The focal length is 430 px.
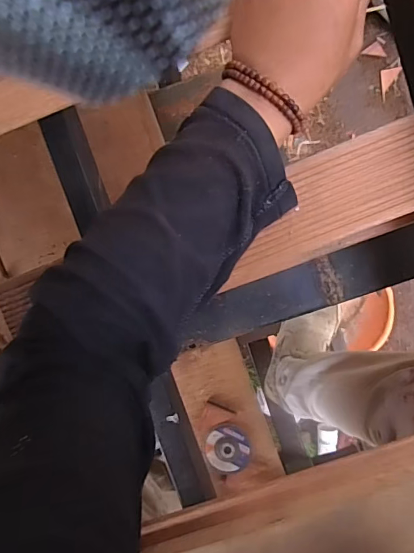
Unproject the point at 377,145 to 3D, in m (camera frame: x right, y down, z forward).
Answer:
(0.129, -0.099, 0.321)

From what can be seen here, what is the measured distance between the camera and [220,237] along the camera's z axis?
0.288 m

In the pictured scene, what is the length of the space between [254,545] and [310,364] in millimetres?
393

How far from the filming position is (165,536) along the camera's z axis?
1.110 feet

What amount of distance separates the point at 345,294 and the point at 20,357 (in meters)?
0.304

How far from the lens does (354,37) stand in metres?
0.274

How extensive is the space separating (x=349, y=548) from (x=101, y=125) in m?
0.717

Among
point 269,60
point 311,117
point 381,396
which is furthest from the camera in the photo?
point 311,117

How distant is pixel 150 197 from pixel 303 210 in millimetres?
125

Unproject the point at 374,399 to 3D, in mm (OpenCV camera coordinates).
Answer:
(200, 147, 510)

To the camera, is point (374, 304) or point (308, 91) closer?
point (308, 91)

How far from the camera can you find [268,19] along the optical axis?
25.6 centimetres

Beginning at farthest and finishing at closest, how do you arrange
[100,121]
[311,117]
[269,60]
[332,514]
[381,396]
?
1. [311,117]
2. [100,121]
3. [381,396]
4. [332,514]
5. [269,60]

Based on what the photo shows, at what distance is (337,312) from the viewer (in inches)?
31.37

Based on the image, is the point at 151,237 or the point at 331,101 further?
the point at 331,101

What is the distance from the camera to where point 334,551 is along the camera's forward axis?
0.329 meters

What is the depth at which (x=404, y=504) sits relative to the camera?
32.1 cm

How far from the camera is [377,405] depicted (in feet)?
1.658

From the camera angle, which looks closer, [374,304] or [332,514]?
[332,514]

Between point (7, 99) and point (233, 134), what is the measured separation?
0.562 feet

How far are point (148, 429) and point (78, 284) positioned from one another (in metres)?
0.106

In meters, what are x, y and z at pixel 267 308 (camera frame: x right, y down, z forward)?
(0.062, 0.032, 0.433)

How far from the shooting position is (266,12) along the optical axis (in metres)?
0.256
